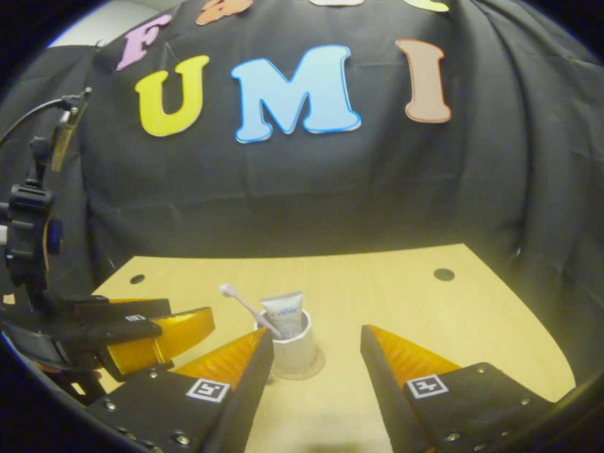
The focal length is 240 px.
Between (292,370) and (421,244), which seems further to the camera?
(421,244)

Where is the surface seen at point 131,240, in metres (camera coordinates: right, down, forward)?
(-0.727, 0.068, 0.796)

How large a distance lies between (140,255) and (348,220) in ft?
2.816

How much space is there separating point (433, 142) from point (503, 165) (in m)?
0.250

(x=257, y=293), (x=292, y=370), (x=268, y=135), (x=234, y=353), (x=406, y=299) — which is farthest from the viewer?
(x=268, y=135)

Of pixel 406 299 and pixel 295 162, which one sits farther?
pixel 295 162

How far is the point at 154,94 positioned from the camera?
583 millimetres

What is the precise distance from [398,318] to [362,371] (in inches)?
5.61

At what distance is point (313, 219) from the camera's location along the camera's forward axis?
669 mm

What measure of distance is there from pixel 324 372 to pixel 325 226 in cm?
46.0

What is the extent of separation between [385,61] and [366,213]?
0.504 meters

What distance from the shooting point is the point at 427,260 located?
1.777 feet

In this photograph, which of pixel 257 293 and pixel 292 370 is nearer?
pixel 292 370

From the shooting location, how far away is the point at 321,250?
0.704 meters

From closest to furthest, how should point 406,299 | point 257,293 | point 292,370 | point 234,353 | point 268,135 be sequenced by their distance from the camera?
1. point 234,353
2. point 292,370
3. point 406,299
4. point 257,293
5. point 268,135

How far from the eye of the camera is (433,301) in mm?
398

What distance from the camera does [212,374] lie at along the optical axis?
0.085m

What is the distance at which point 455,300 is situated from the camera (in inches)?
15.16

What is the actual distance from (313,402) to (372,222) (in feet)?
1.749

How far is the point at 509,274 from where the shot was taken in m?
0.517

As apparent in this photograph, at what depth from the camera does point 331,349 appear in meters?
0.334

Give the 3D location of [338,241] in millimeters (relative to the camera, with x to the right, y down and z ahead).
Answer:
(108, 50, 681)

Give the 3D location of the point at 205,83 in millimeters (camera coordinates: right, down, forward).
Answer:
(-317, -516, 567)
